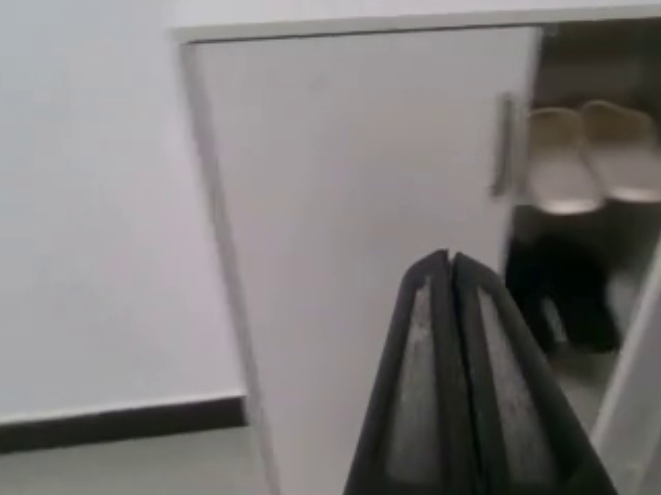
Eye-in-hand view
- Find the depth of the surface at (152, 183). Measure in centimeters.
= 90.3
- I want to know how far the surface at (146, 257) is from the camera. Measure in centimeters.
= 97.1
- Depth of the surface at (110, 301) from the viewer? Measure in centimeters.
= 101.2
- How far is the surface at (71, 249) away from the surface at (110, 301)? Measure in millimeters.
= 100
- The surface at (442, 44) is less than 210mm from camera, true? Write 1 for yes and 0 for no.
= 0
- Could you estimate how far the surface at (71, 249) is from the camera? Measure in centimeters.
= 95.3
